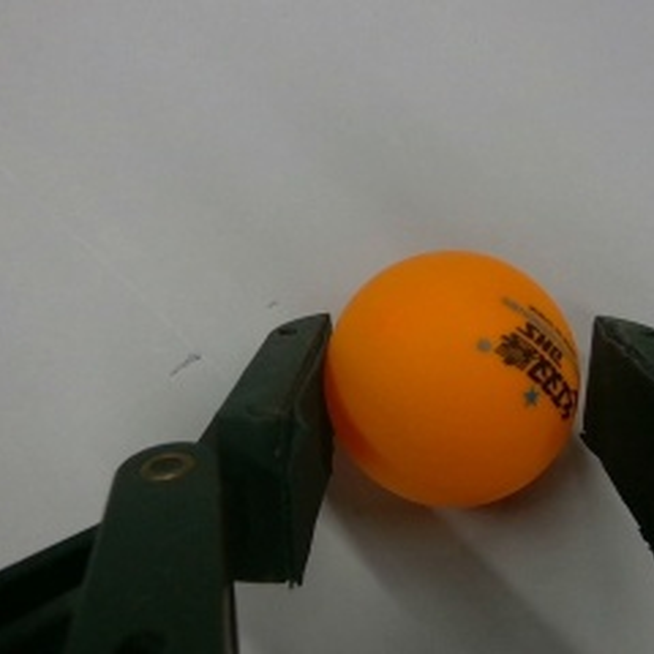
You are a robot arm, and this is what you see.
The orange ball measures 1.3 inches across.
